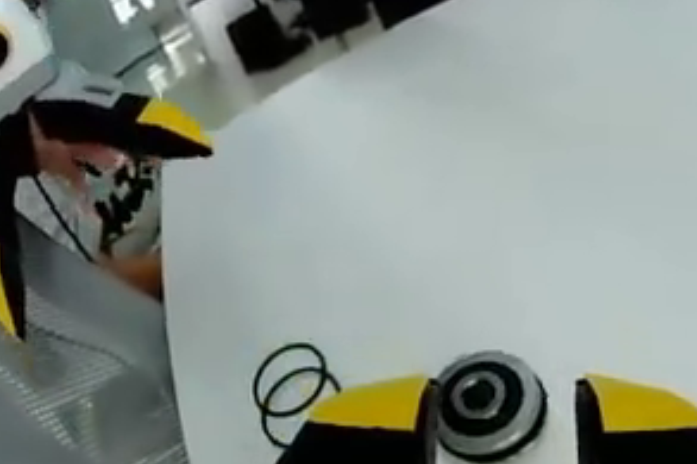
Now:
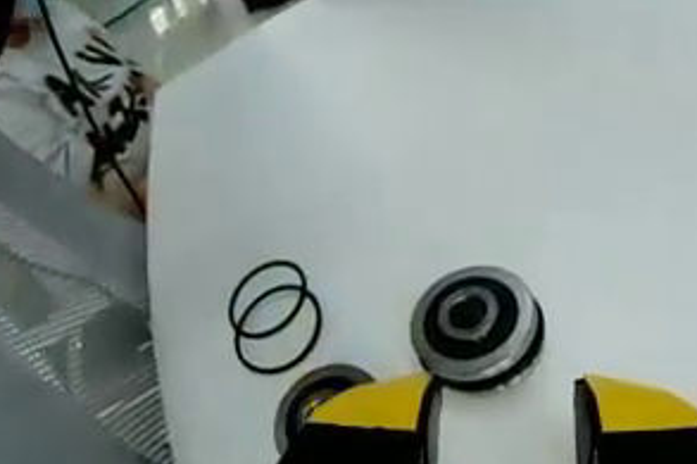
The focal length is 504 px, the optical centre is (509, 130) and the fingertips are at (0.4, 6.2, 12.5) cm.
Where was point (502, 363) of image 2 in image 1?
[511, 438]
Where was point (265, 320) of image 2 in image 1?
[288, 400]
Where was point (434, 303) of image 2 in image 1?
[447, 385]
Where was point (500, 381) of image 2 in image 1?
[510, 453]
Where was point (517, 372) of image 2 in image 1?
[524, 444]
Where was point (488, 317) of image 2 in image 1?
[497, 399]
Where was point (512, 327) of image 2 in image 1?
[518, 406]
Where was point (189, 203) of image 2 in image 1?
[204, 284]
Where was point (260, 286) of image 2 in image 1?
[282, 368]
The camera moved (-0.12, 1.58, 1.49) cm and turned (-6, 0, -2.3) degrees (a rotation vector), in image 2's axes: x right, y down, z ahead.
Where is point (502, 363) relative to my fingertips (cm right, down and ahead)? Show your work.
Same point in image 1: (511, 438)
Lens distortion: too large to triangulate
Estimated depth ≈ 13.7 cm
Right of the camera ≈ -0.2 cm
Down from the camera ≈ 6.9 cm
Offset = (right, down, depth) - fingertips = (-0.2, 6.9, 13.7) - (0.4, 6.2, 12.5) = (-0.6, 0.7, 1.2) cm
Between the fingers? maybe
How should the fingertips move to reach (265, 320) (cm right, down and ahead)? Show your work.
Same point in image 1: (288, 400)
Lens distortion: too large to triangulate
Estimated depth ≈ 18.8 cm
Right of the camera ≈ -10.5 cm
Down from the camera ≈ 8.2 cm
Offset = (right, down, depth) - fingertips = (-10.5, 8.2, 18.8) - (0.4, 6.2, 12.5) = (-10.9, 2.0, 6.3) cm
Between the fingers? no
